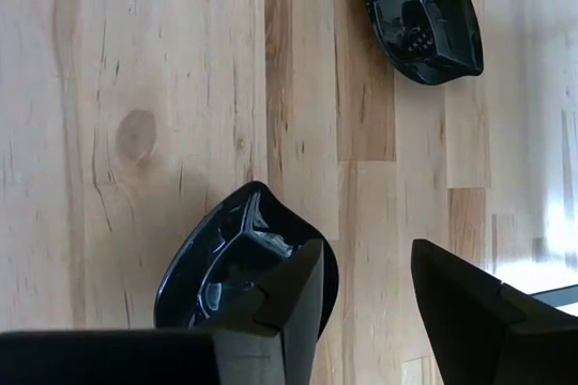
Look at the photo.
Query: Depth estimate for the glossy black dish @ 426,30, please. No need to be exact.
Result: about 22 cm
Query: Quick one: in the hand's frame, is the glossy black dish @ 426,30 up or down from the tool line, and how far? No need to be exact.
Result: 7 cm up
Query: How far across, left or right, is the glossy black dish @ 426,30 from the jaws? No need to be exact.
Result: 4 cm to the right
